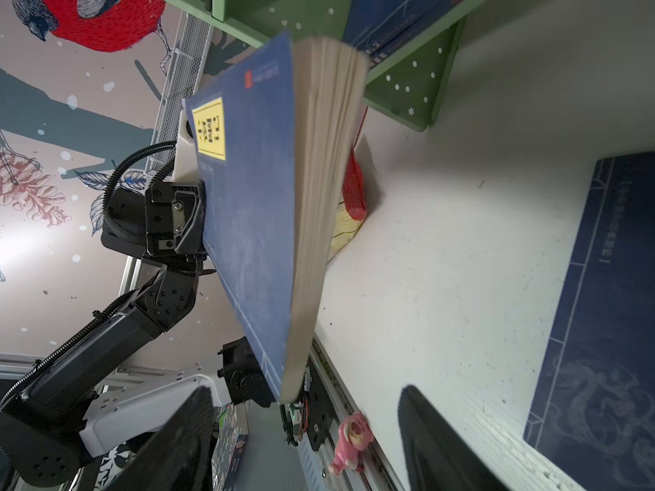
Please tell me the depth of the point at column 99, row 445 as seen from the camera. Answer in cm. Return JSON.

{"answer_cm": 34.9}

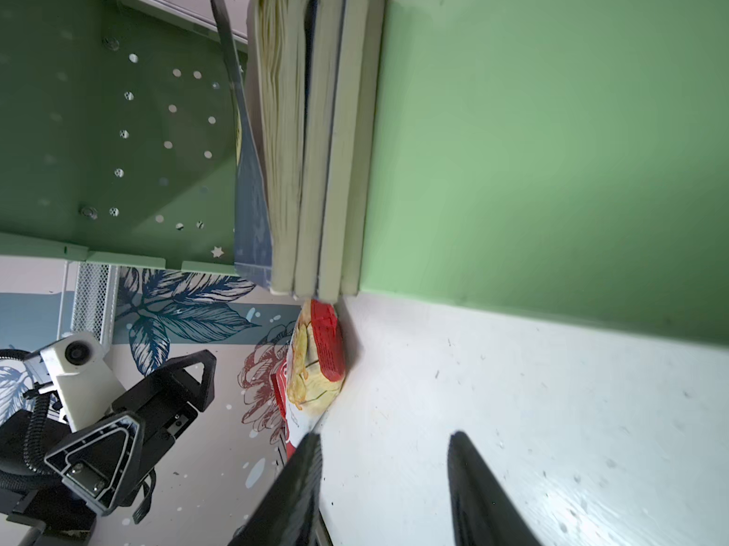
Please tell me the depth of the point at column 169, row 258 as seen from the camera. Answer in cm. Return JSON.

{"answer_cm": 28.1}

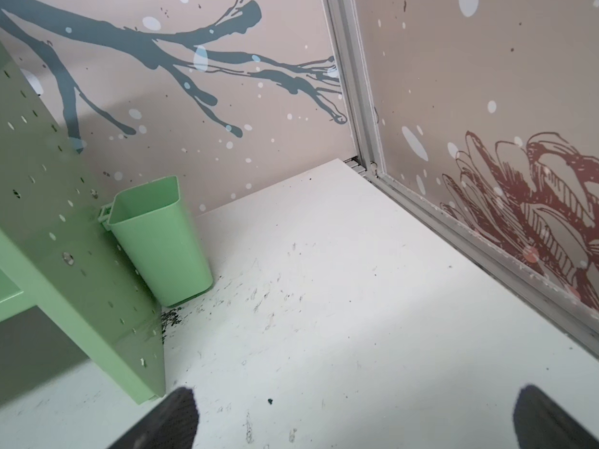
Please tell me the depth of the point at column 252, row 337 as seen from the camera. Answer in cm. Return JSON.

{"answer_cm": 30.0}

